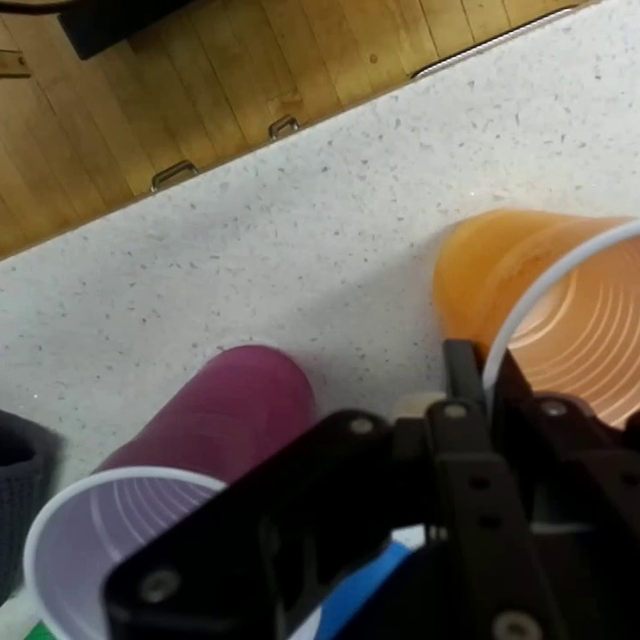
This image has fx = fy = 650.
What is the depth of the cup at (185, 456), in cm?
23.9
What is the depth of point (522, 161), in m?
0.26
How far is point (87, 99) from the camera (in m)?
1.12
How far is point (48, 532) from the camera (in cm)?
20.8
